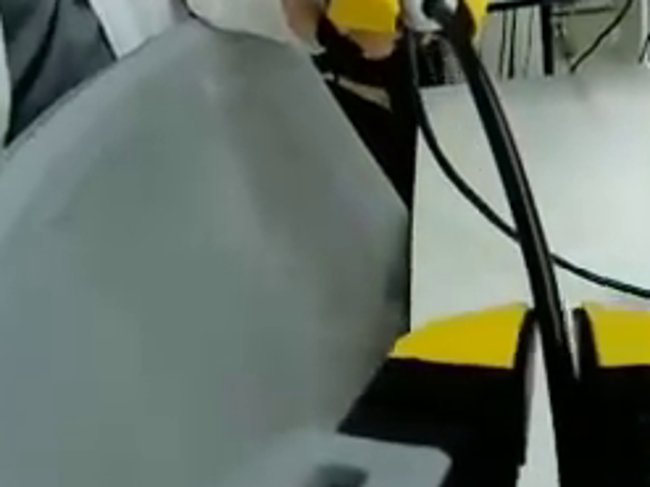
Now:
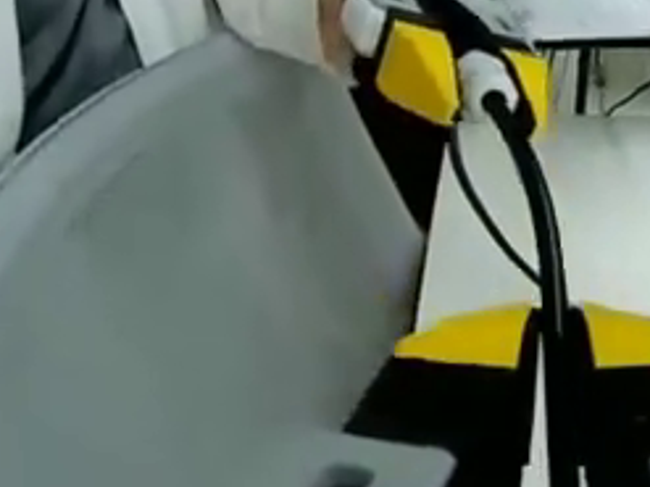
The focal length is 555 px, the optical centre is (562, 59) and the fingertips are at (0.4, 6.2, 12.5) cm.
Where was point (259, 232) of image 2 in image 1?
[241, 212]
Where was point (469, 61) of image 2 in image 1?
out of view
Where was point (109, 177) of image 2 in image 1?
[93, 164]
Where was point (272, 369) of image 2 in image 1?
[266, 347]
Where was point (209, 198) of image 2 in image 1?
[191, 179]
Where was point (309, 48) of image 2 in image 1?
[272, 21]
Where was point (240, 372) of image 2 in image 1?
[235, 352]
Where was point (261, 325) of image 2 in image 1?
[247, 302]
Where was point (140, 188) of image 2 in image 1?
[125, 171]
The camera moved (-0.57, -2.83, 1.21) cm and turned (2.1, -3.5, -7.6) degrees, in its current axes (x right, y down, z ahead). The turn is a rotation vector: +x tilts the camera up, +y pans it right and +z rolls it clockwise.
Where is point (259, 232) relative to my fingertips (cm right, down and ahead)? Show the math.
In image 1: (241, 212)
Lens distortion: too large to triangulate
Estimated depth ≈ 29.6 cm
Right of the camera ≈ -18.8 cm
Down from the camera ≈ 10.8 cm
From the fingertips = (right, down, depth) - fingertips = (-18.8, 10.8, 29.6) - (0.4, 6.2, 12.5) = (-19.2, 4.6, 17.1) cm
Between the fingers? no
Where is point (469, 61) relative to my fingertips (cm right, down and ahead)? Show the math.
In image 1: out of view, so can't triangulate
Estimated depth ≈ 20.7 cm
Right of the camera = (x - centre x) × depth / focal length = (469 - 562) × 20.7 / 555 = -3.5 cm
Down from the camera = (y - centre y) × depth / focal length = (61 - 59) × 20.7 / 555 = 0.1 cm
From the fingertips = (right, down, depth) - fingertips = (-3.5, 0.1, 20.7) - (0.4, 6.2, 12.5) = (-3.9, -6.1, 8.2) cm
Between the fingers? no
